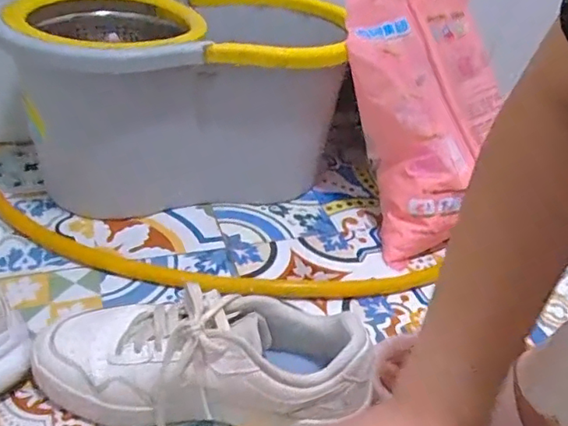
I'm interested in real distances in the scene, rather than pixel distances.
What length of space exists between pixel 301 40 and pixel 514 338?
0.623m

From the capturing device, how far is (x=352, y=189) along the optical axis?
79.0 centimetres

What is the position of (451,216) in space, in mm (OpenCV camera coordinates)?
(199, 3, 652)

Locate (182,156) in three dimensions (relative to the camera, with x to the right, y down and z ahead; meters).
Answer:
(-0.125, -0.070, 0.667)

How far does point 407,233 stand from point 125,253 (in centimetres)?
33.3

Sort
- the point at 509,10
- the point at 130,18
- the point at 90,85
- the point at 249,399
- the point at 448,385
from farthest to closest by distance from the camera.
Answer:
the point at 509,10
the point at 130,18
the point at 90,85
the point at 249,399
the point at 448,385

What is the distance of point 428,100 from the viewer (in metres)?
0.662

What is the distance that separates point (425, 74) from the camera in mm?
675

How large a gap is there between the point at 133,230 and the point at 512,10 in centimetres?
72.3

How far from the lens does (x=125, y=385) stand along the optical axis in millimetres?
440

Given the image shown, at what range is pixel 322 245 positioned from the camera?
2.232 ft

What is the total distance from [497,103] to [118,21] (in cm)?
51.2

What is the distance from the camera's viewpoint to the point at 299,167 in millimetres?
749

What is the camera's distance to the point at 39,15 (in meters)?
0.651

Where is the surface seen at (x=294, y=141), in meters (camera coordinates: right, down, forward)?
(0.014, -0.095, 0.717)

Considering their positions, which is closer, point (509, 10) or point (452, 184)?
point (452, 184)

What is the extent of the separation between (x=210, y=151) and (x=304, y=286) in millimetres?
208

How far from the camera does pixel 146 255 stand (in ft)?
2.068

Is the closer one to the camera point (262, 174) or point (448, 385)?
point (448, 385)

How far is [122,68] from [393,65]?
31.7 cm

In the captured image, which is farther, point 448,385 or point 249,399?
point 249,399

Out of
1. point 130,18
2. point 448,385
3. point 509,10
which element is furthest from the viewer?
point 509,10

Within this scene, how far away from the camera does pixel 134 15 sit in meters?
0.705
